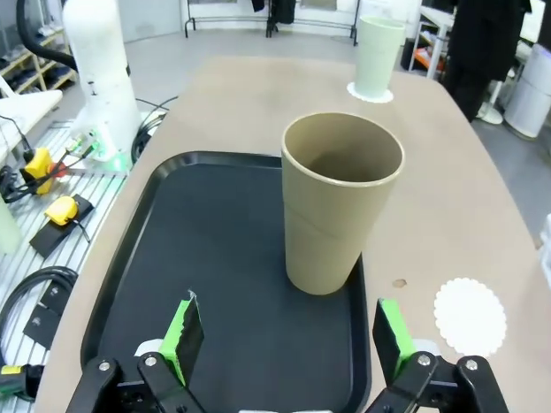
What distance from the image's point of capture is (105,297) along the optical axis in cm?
28.5

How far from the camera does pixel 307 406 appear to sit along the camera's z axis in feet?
0.762

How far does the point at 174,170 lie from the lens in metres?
0.428

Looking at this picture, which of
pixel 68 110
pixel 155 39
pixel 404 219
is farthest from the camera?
pixel 155 39

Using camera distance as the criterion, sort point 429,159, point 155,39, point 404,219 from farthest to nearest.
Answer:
1. point 155,39
2. point 429,159
3. point 404,219

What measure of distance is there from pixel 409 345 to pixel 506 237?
384 millimetres

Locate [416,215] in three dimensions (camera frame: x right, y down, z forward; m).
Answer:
(0.181, 0.011, 0.387)

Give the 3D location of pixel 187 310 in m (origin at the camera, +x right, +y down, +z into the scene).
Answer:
(-0.036, 0.042, 0.123)

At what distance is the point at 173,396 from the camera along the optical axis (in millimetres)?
75

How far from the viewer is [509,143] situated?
2.156m

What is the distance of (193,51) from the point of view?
2997 mm

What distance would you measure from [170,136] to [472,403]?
504mm

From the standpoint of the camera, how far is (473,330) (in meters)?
0.275

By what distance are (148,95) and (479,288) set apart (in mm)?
2573

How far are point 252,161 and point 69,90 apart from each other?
2977 mm

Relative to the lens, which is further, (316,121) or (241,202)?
(241,202)

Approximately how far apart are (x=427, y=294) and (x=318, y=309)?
0.400 ft

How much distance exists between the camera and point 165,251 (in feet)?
1.111

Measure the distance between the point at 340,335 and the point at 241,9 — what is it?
12.743ft

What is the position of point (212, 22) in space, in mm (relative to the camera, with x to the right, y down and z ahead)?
(-766, -2225, 3403)

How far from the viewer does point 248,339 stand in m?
0.274

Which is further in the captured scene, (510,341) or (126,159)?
(126,159)
